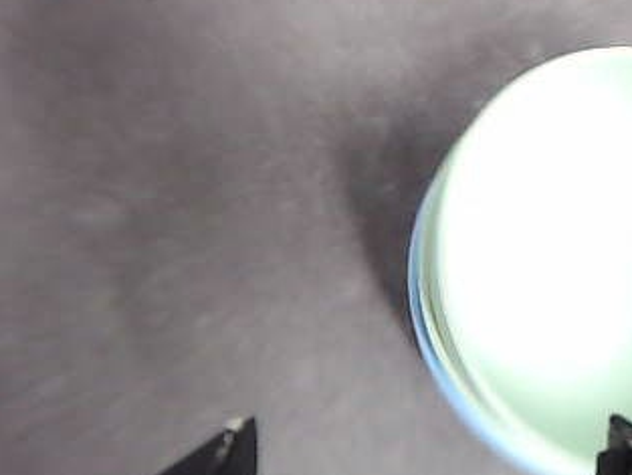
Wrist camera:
### Tell me how far into the scene pixel (x=511, y=338) sits, measured from the camera.
0.341 m

### Say which is more distant from the camera: pixel (x=467, y=383) or pixel (x=71, y=253).
pixel (x=71, y=253)

### Depth estimate for pixel (x=289, y=292), please.
0.348 m

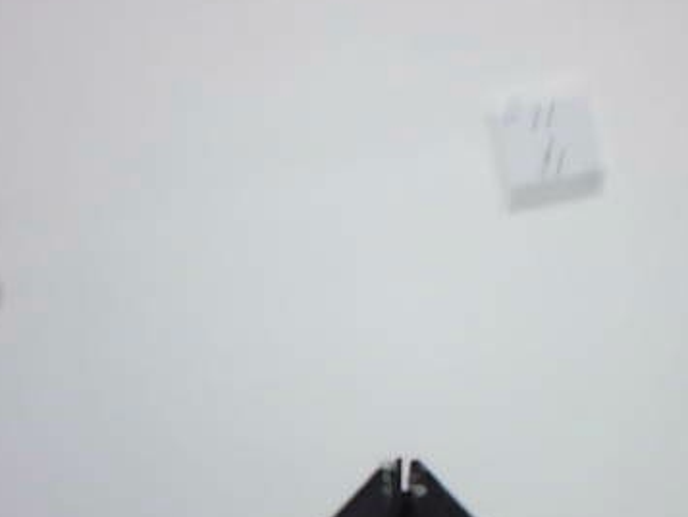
### Tell me how far into the scene pixel (x=565, y=286) sits, measured from the camera.
0.778 m

### Depth estimate for pixel (x=619, y=39), please.
0.766 m

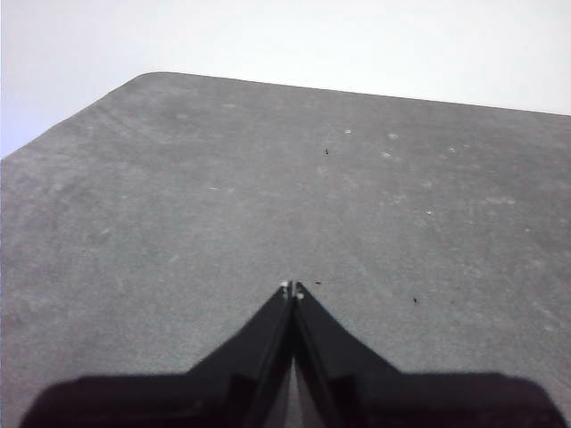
### Tell me how far into the scene pixel (x=86, y=37) sits, measured from the camera.
0.719 m

### Depth estimate for pixel (x=553, y=340), please.
0.279 m

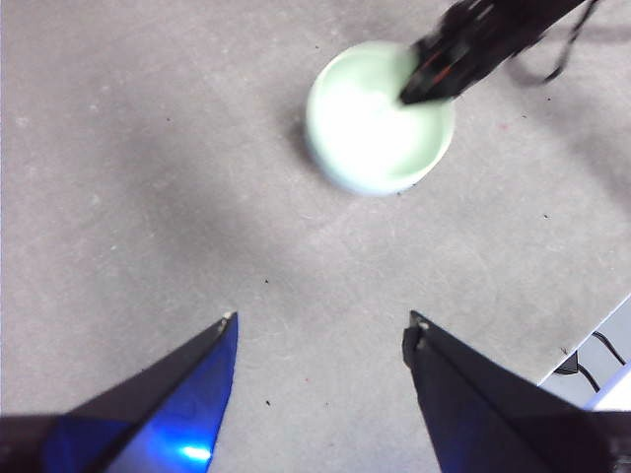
### Tell me how far into the scene pixel (x=369, y=380) sits, measured from the camera.
0.451 m

### Depth estimate for pixel (x=326, y=360), please.
0.455 m

